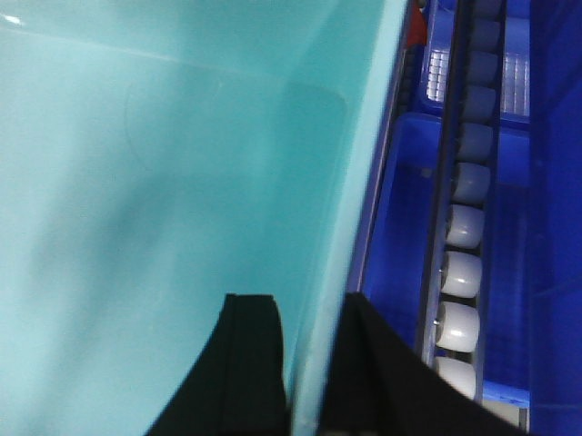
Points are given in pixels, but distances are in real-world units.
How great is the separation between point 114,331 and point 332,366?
13.8 cm

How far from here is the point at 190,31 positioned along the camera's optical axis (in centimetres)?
20.6

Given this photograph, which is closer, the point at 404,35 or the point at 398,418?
the point at 398,418

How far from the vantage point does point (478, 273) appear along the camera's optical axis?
311 mm

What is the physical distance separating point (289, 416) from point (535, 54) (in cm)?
38.4

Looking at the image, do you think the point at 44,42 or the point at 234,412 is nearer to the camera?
the point at 234,412

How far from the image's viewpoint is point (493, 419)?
69 mm

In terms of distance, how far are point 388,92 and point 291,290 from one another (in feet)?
0.365

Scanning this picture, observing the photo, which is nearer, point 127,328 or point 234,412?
point 234,412

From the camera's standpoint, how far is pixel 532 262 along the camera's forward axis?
31.0 cm

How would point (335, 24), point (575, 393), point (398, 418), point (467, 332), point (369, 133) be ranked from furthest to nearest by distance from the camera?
point (467, 332)
point (575, 393)
point (335, 24)
point (369, 133)
point (398, 418)

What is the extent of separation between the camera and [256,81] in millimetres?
215

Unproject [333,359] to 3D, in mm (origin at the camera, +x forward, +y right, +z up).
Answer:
(93, 9, -32)

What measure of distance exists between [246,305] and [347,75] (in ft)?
0.444

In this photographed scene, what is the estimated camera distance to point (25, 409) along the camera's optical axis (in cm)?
19.2

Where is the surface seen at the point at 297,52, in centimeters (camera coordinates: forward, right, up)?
(21.2, 0.4, 7.1)

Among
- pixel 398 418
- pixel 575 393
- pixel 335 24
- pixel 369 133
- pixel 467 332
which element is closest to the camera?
pixel 398 418

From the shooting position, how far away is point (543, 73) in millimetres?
343

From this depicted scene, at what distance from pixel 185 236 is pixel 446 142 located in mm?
240

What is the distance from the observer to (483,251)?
0.320 meters

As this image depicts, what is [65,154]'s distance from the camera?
0.671 ft

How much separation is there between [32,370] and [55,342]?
1.4 cm

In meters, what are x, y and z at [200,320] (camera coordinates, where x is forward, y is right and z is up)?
(0.199, -0.040, -0.052)
